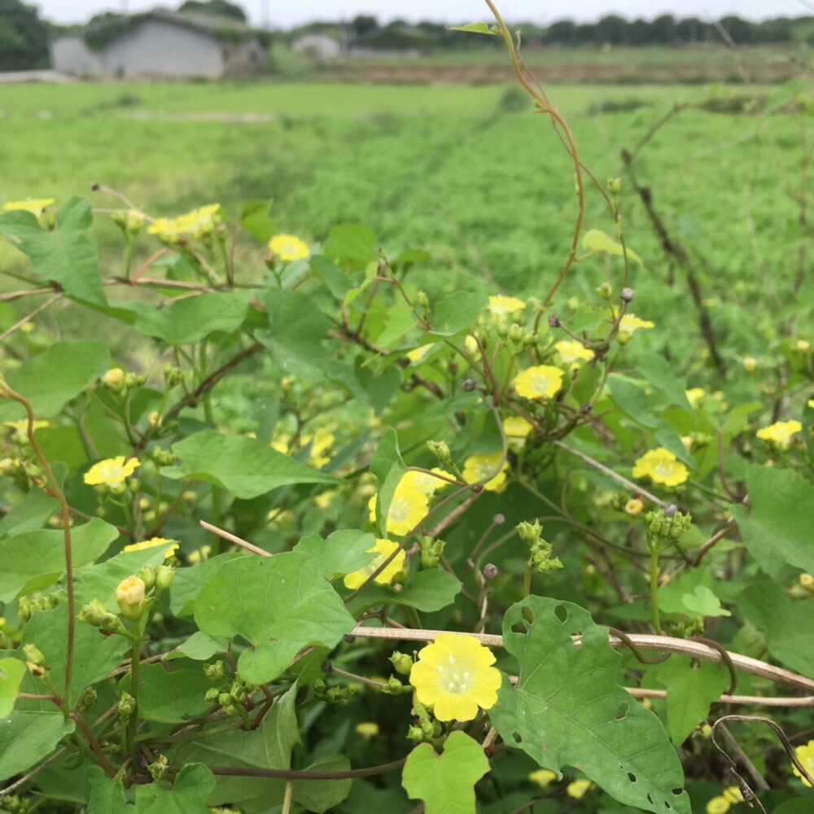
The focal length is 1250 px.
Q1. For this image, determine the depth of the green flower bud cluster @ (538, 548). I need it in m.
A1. about 0.352 metres

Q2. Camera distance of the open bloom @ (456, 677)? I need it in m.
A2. about 0.317 metres

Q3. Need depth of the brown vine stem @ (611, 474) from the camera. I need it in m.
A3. about 0.401 metres

